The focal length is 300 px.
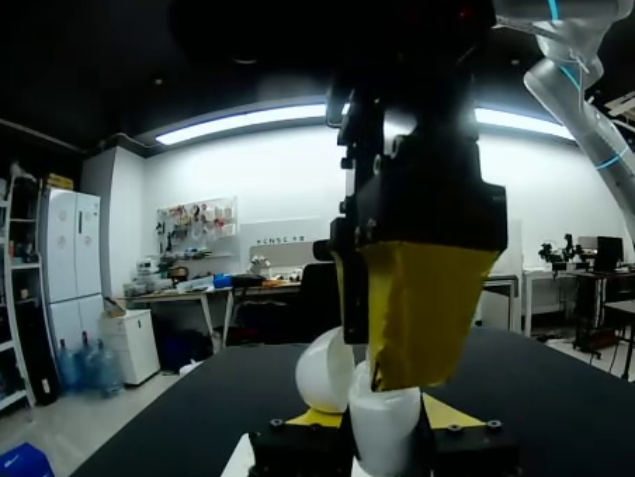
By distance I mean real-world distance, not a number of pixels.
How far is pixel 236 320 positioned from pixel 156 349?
91.0 cm

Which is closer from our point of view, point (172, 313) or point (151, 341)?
point (151, 341)

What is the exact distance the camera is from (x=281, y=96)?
10.431ft

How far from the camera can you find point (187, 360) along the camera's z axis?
2456 millimetres

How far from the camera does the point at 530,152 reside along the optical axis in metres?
2.919

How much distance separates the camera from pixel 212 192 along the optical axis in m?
3.374

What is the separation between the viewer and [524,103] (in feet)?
8.759

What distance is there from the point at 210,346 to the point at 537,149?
14.546 feet

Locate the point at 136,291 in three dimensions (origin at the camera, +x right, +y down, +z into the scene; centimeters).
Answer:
(-200.8, 46.6, 277.1)

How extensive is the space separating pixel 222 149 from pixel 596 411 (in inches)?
149.92

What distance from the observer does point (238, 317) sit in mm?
2758

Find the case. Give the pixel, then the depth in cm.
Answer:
(384,429), 7.3 cm

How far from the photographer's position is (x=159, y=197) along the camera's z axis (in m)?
3.500

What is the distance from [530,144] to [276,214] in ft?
10.592

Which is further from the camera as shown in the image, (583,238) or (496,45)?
(583,238)

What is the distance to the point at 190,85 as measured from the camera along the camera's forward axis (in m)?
2.933

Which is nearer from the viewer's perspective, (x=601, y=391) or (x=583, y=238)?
(x=601, y=391)

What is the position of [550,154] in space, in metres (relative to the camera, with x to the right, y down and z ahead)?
(2.880, -1.259, 2.878)
